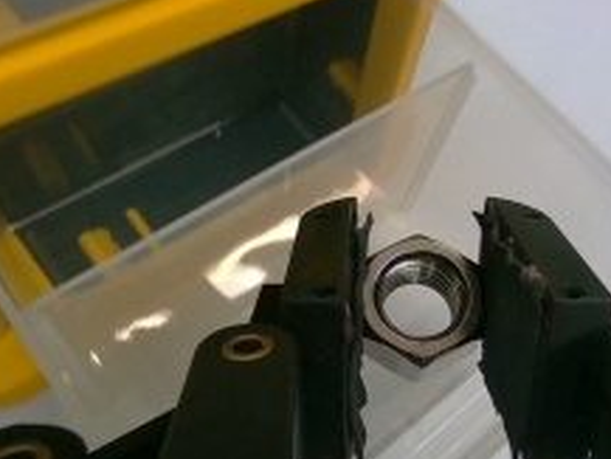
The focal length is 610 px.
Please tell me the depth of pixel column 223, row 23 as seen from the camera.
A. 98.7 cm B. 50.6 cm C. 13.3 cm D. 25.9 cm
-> C. 13.3 cm
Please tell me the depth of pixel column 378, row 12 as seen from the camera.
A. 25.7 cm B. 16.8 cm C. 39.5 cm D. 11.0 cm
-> B. 16.8 cm
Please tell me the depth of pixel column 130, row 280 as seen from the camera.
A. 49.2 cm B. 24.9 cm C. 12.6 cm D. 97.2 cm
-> C. 12.6 cm
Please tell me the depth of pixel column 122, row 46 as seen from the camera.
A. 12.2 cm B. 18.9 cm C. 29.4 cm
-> A. 12.2 cm
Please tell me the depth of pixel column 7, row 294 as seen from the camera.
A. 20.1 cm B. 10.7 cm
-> B. 10.7 cm
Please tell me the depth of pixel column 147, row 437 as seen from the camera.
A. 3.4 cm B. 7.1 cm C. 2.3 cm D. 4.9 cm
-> B. 7.1 cm
